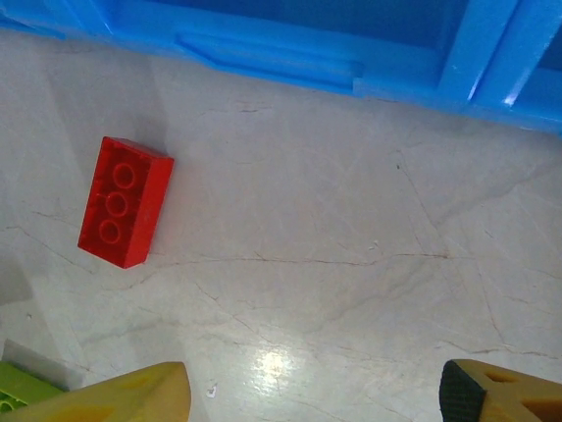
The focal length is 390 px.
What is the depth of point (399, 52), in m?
0.132
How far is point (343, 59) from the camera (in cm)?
13.8
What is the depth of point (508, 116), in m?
0.138
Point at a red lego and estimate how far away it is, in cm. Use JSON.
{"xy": [131, 176], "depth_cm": 20.3}
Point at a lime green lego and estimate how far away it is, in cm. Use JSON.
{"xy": [23, 390], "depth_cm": 24.8}
